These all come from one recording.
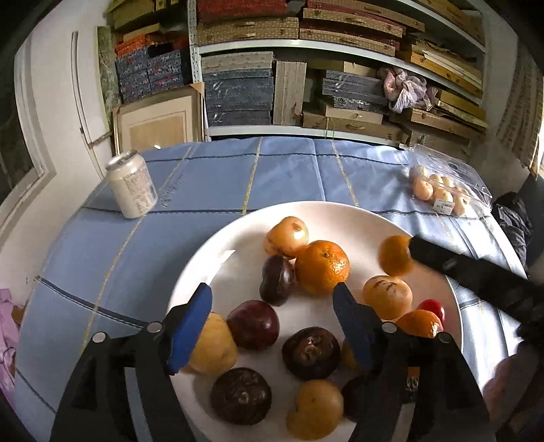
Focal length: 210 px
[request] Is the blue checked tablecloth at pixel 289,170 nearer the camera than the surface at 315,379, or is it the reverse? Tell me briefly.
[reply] The surface at 315,379, I think.
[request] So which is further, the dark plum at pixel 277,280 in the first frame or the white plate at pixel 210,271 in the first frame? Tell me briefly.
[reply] That's the white plate.
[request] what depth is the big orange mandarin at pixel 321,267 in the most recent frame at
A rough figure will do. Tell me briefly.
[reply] Around 159 millimeters.
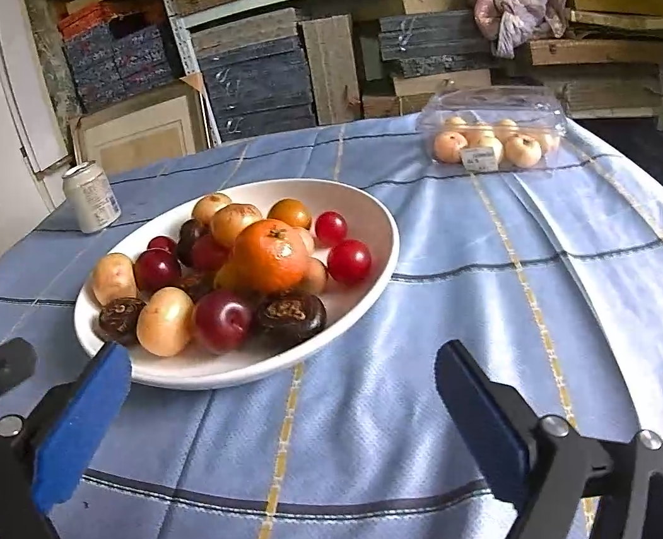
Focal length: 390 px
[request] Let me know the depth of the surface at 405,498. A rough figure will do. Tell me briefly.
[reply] That's 155 millimeters.
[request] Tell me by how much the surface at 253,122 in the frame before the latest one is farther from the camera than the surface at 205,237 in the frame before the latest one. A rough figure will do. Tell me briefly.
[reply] 850 millimeters farther.
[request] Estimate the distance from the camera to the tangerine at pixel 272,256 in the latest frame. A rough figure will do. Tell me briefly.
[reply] Depth: 220 millimeters.
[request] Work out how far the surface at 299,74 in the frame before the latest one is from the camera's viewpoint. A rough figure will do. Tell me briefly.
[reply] Close to 885 millimeters.
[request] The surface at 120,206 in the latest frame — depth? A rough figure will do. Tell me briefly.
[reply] 510 millimeters, roughly.
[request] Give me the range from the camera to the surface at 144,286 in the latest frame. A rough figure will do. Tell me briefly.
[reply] Approximately 281 millimeters.
